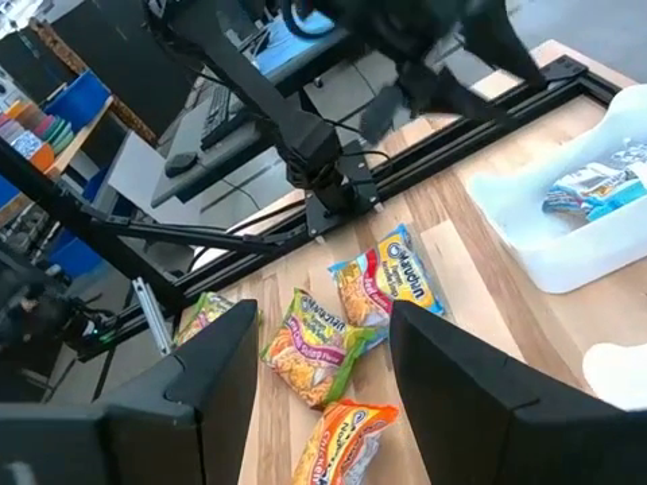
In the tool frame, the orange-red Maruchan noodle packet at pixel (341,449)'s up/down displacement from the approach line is 23.2 cm down.
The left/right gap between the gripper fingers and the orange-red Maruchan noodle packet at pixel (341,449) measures 3.7 cm to the right.
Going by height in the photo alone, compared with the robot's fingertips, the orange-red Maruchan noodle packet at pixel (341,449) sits lower.
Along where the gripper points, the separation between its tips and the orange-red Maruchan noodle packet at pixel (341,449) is 18.4 cm.
